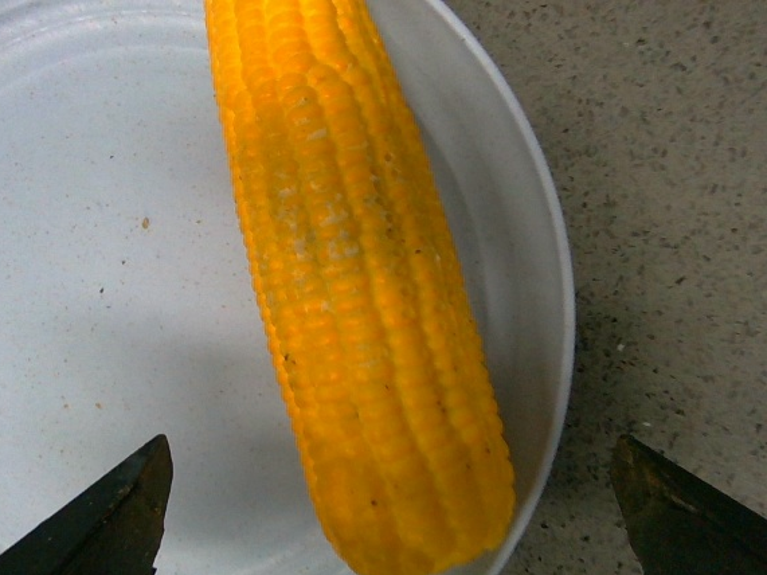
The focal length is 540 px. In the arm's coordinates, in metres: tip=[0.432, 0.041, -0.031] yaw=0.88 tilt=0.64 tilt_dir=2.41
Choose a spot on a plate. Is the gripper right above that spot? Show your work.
Plate: pixel (85, 321)
Going straight down, the gripper lands at: (375, 445)
Error right in the picture ≈ -0.079 m
Error up in the picture ≈ 0.030 m
Picture right, in the arm's axes = (cos(yaw), sin(yaw)) = (cos(0.88), sin(0.88)) = (0.637, 0.771)
Picture up, in the arm's axes = (-sin(yaw), cos(yaw)) = (-0.771, 0.637)
Move = error right × picture right + error up × picture up = -0.079 × (0.637, 0.771) + 0.030 × (-0.771, 0.637) = (-0.073, -0.042) m
Target = tip + move = (0.432, 0.041) + (-0.073, -0.042) = (0.359, -0.001) m
Distance to move = √((-0.073)² + (-0.042)²) = 0.084 m
Lined up (within 0.02 m)? 0.084 ≥ 0.02, so no
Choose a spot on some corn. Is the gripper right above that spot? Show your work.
Corn: pixel (371, 329)
Going straight down, the gripper lands at: (375, 445)
Error right in the picture ≈ -0.001 m
Error up in the picture ≈ 0.024 m
Picture right, in the arm's axes = (cos(yaw), sin(yaw)) = (cos(0.88), sin(0.88)) = (0.637, 0.771)
Picture up, in the arm's axes = (-sin(yaw), cos(yaw)) = (-0.771, 0.637)
Move = error right × picture right + error up × picture up = -0.001 × (0.637, 0.771) + 0.024 × (-0.771, 0.637) = (-0.019, 0.015) m
Target = tip + move = (0.432, 0.041) + (-0.019, 0.015) = (0.413, 0.056) m
Distance to move = √((-0.019)² + 0.015²) = 0.024 m
Lined up (within 0.02 m)? 0.024 ≥ 0.02, so no
